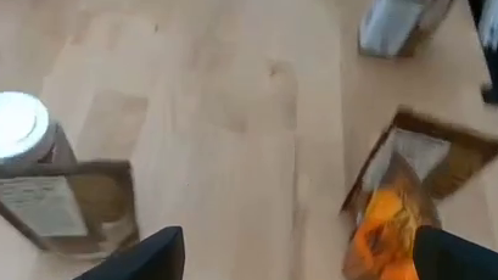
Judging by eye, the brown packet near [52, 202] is 217 mm from the camera.
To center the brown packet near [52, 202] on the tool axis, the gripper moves 125 mm left and 30 mm down.
